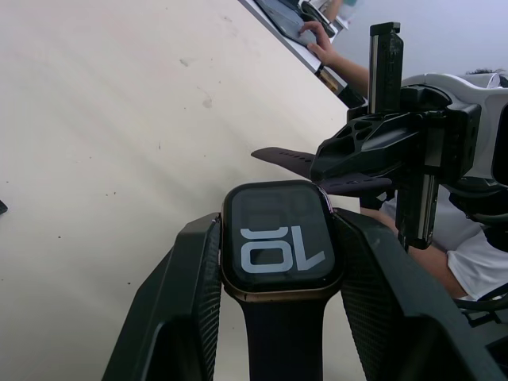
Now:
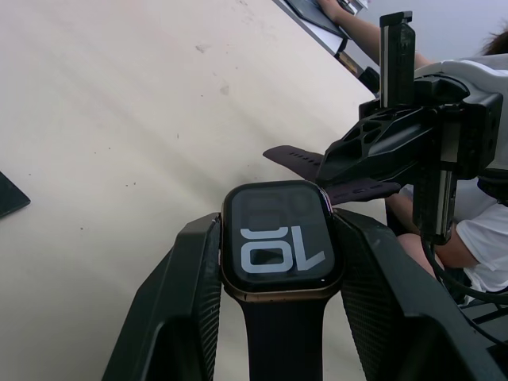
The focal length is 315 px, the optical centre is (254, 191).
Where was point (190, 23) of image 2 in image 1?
[175, 36]
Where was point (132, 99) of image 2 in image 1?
[115, 109]
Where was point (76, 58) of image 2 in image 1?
[59, 67]
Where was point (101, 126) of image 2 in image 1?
[83, 135]
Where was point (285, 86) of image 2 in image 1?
[267, 101]
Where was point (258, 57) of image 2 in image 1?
[241, 72]
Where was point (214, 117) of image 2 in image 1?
[196, 129]
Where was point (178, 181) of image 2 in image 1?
[159, 191]
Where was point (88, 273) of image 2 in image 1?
[65, 283]
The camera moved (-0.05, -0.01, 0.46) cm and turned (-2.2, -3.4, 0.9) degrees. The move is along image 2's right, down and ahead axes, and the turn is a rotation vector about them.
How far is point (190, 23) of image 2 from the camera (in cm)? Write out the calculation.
In image 1: (175, 36)
Lens distortion: small
Without the rotation = (175, 36) rotated by (2.2, 3.4, -0.9) degrees = (191, 24)
Parallax in x = 191 - 190 = 1 px, too small to triangulate
Depth: about 33.9 cm
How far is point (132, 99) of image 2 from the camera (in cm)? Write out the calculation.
In image 1: (115, 109)
Lens distortion: small
Without the rotation = (115, 109) rotated by (2.2, 3.4, -0.9) degrees = (134, 100)
Parallax in x = 134 - 132 = 2 px, too small to triangulate
Depth: about 22.4 cm
